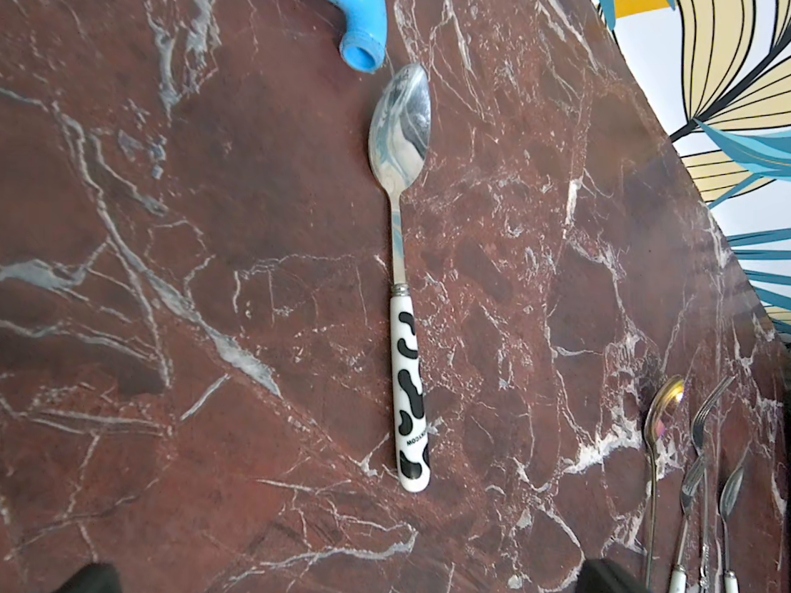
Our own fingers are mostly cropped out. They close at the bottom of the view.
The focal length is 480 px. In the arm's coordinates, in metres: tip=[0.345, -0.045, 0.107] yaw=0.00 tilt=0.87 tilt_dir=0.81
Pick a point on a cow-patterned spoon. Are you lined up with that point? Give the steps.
Cow-patterned spoon: at (406, 328)
Spot straight below the gripper: (181, 492)
Gap right in the image ≈ 0.096 m
Gap up in the image ≈ 0.057 m
Image right, in the arm's axes = (cos(yaw), sin(yaw)) = (cos(0.00), sin(0.00)) = (1.000, 0.000)
Image up, in the arm's axes = (-sin(yaw), cos(yaw)) = (0.000, 1.000)
Move = gap right × image right + gap up × image up = 0.096 × (1.000, 0.000) + 0.057 × (0.000, 1.000) = (0.096, 0.057) m
Target = tip + move = (0.345, -0.045) + (0.096, 0.057) = (0.441, 0.012) m
Length of the move = √(0.096² + 0.057²) = 0.112 m
Lined up (within 0.02 m)? 0.112 ≥ 0.02, so no
